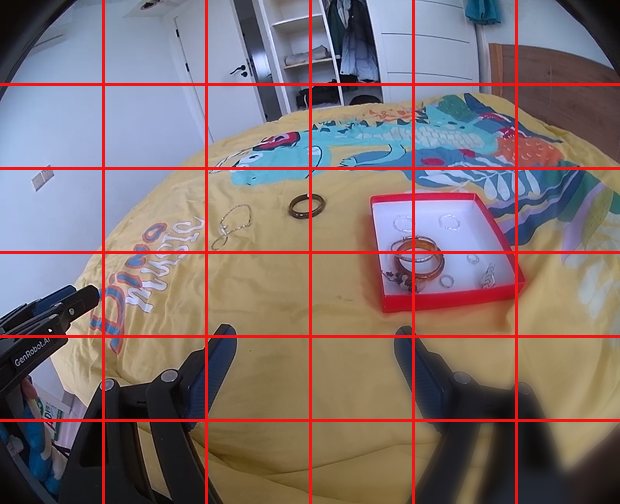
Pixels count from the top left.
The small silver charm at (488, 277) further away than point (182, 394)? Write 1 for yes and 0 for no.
1

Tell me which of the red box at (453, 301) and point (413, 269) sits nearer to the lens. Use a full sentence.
Of the red box at (453, 301) and point (413, 269), nearest the camera position is the red box at (453, 301).

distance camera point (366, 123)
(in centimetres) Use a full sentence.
From the lens, point (366, 123) is about 82.1 cm away.

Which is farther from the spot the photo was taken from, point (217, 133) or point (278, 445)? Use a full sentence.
When point (217, 133) and point (278, 445) are compared by camera distance, the farther is point (217, 133).

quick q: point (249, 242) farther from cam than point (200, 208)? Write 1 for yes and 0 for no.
0

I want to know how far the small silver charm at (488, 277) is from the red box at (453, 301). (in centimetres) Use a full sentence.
The estimated distance from the red box at (453, 301) to the small silver charm at (488, 277) is 7.4 cm.

